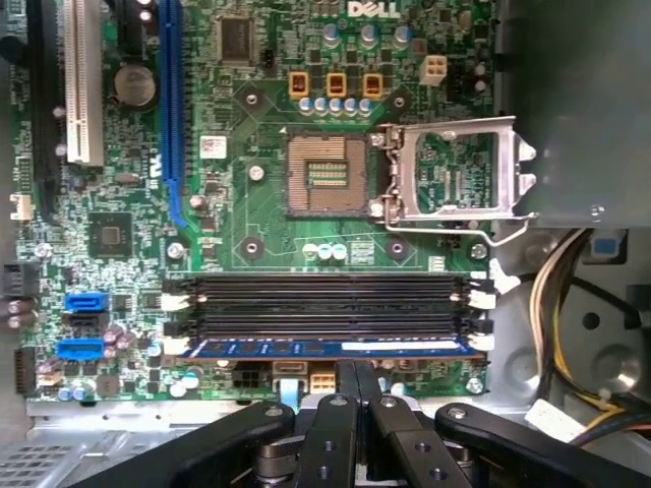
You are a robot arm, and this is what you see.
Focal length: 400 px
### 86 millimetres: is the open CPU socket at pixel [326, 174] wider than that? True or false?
False.

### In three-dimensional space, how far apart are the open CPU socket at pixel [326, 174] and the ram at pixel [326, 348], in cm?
~9 centimetres.

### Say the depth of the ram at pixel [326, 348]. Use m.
~0.19 metres.

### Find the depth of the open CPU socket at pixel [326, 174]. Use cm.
~20 centimetres.

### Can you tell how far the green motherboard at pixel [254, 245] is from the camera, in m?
~0.21 metres.

